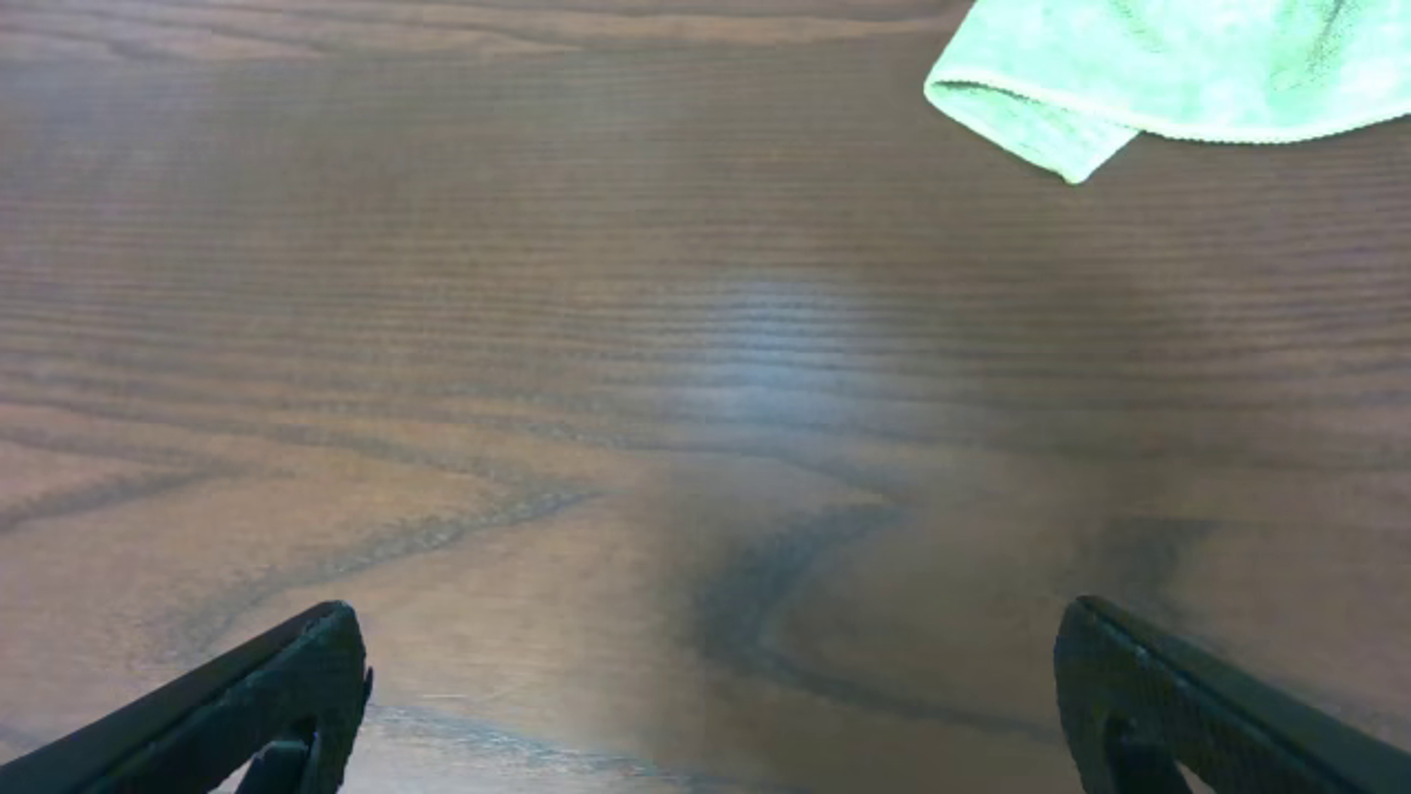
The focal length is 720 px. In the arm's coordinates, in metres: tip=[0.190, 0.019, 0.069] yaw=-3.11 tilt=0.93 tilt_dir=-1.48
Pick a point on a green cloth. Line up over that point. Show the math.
Green cloth: at (1065, 76)
Spot straight below the gripper: (729, 712)
Gap right in the picture ≈ 0.117 m
Gap up in the picture ≈ 0.196 m
Picture right, in the arm's axes = (cos(yaw), sin(yaw)) = (cos(-3.11), sin(-3.11)) = (-1.000, -0.032)
Picture up, in the arm's axes = (-sin(yaw), cos(yaw)) = (0.032, -1.000)
Move = gap right × picture right + gap up × picture up = 0.117 × (-1.000, -0.032) + 0.196 × (0.032, -1.000) = (-0.111, -0.200) m
Goal = tip + move = (0.190, 0.019) + (-0.111, -0.200) = (0.079, -0.181) m
Distance to move = √((-0.111)² + (-0.200)²) = 0.229 m
Lined up already (within 0.02 m)? 0.229 ≥ 0.02, so no
